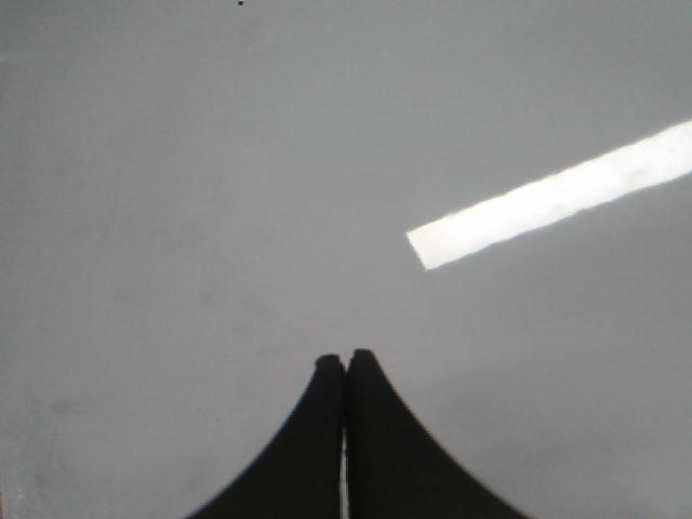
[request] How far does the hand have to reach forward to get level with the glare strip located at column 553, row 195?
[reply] 157mm
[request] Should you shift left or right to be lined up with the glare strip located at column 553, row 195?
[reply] right
